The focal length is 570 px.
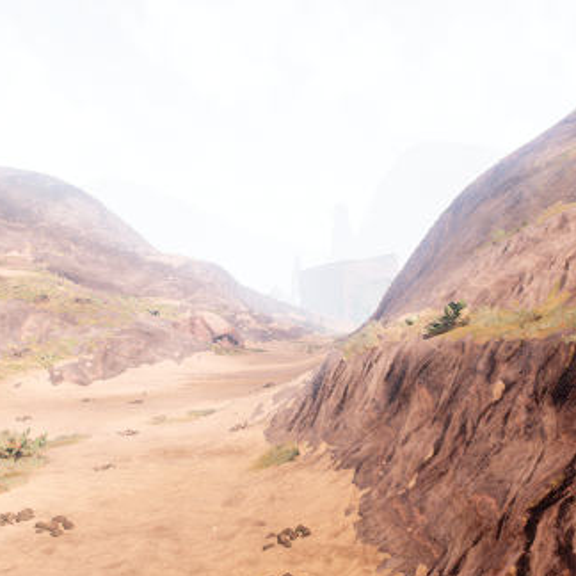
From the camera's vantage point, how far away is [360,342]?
462 inches

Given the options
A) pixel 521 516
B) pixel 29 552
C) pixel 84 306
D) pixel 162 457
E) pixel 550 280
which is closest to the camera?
pixel 521 516

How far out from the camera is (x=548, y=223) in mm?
12695

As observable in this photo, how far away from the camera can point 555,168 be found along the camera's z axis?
1975 centimetres

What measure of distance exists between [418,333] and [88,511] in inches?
261

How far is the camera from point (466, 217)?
1194 inches

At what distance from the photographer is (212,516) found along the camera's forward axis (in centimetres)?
818

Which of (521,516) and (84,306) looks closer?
(521,516)

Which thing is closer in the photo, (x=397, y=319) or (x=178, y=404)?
(x=397, y=319)

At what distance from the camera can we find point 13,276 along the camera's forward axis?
41.3 metres

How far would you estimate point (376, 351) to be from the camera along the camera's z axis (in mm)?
11287

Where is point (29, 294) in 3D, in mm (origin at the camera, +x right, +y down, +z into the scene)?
(-16491, 615, 37083)

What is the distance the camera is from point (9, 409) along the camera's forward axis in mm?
20822

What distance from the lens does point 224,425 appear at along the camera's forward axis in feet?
47.2

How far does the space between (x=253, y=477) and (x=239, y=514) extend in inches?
65.8

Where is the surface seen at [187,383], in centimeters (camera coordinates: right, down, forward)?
(-476, 467, 2701)

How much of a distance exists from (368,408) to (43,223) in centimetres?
6189

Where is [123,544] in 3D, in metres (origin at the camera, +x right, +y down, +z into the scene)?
(-2.22, 3.51, 7.47)

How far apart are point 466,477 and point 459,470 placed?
23 centimetres

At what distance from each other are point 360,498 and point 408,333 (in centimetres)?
462

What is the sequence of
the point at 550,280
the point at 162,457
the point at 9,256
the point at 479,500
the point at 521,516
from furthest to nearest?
the point at 9,256
the point at 162,457
the point at 550,280
the point at 479,500
the point at 521,516

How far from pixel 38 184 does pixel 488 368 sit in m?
76.5

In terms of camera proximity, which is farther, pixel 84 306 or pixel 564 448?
pixel 84 306
